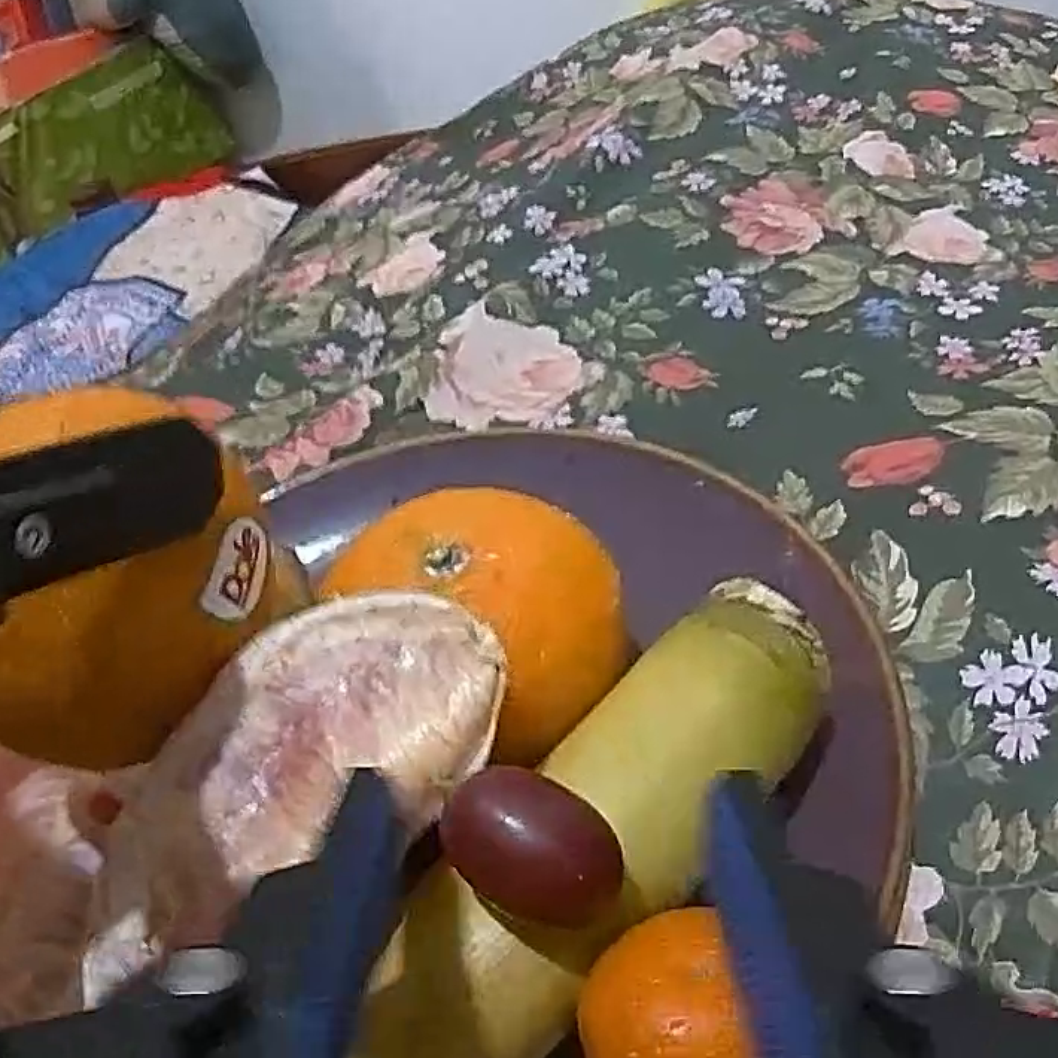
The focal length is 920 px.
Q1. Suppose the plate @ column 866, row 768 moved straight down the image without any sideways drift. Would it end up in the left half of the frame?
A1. No

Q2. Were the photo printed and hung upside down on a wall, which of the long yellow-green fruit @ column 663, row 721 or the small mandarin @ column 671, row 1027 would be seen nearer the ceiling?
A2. The small mandarin

